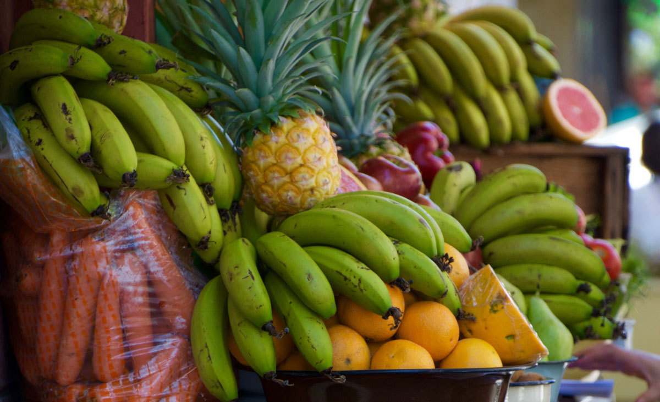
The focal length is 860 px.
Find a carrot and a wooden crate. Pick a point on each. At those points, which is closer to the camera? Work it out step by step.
Carrot: at (80, 307), depth: about 89.7 cm
Wooden crate: at (572, 175), depth: about 171.0 cm
Depths: 89.7 < 171.0
Closer to the camera: carrot
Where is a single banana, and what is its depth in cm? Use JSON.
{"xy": [389, 219], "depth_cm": 95.0}
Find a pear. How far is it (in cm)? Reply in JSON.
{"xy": [550, 329], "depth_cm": 104.9}
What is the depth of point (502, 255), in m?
1.195
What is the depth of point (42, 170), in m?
0.885
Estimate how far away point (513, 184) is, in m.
1.227
